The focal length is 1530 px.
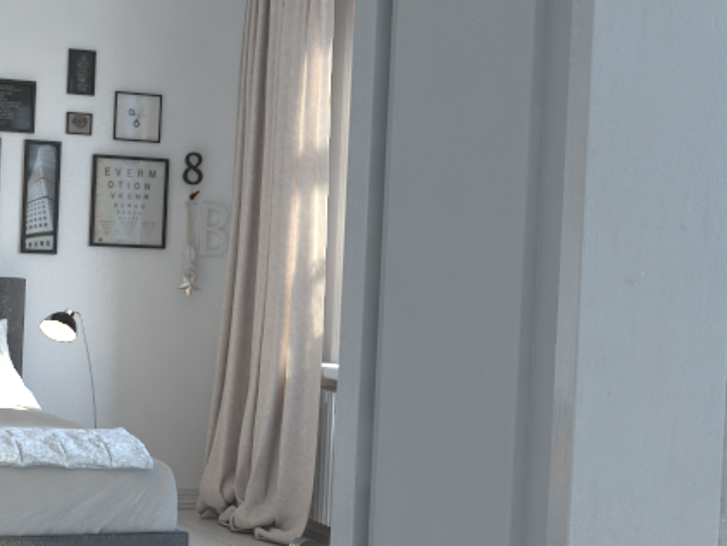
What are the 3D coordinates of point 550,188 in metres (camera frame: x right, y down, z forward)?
(0.14, -0.06, 1.19)

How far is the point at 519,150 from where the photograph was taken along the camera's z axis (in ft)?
3.95

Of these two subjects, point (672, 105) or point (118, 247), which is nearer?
point (672, 105)

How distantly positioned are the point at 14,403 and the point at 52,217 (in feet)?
3.15

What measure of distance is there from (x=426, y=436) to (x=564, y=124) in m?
0.30

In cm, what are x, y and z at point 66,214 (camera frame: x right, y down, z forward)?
(-133, -26, 675)

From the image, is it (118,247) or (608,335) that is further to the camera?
(118,247)

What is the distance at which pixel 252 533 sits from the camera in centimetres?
652

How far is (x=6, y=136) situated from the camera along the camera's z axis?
6.61m

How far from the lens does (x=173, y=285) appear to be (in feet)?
23.0

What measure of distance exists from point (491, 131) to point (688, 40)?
170 mm

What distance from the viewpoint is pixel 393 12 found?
1.42 metres

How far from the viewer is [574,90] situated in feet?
3.76

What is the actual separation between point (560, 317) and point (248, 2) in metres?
5.84

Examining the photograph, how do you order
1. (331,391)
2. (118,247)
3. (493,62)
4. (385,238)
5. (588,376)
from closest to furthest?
(588,376) < (493,62) < (385,238) < (331,391) < (118,247)

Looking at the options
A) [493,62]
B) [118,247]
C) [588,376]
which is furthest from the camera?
[118,247]

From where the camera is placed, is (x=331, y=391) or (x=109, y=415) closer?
(x=331, y=391)

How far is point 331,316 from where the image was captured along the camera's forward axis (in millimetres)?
6527

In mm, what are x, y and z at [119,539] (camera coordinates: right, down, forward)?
(-743, 816, 4608)

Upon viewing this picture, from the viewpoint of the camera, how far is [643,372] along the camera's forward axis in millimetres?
1144

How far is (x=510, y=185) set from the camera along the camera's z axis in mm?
1213

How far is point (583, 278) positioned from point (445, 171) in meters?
0.21

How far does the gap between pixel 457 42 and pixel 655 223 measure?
252mm
